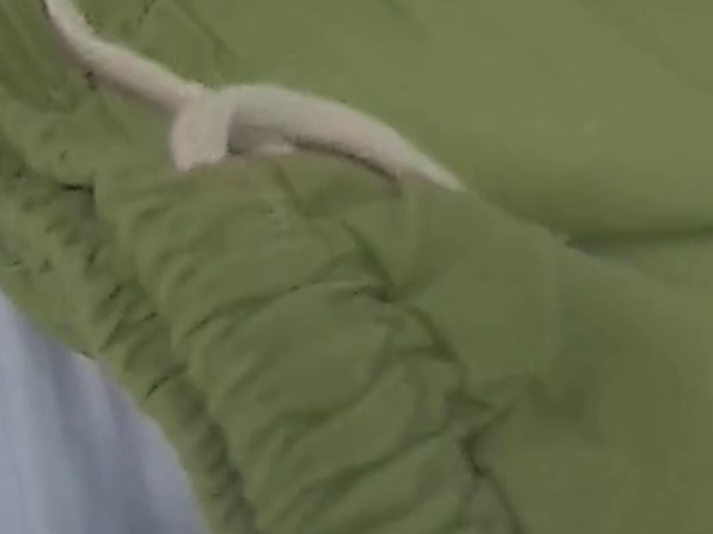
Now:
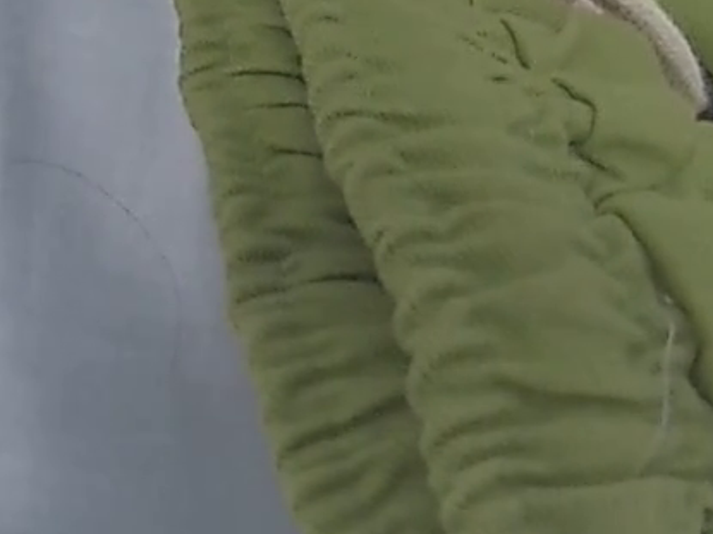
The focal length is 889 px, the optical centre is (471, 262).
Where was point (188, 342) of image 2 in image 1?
out of view
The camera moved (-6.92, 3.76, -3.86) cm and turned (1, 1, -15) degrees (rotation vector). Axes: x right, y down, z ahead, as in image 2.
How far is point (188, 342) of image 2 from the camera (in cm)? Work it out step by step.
Same point in image 1: out of view, so can't triangulate
Depth by eye: about 14.3 cm
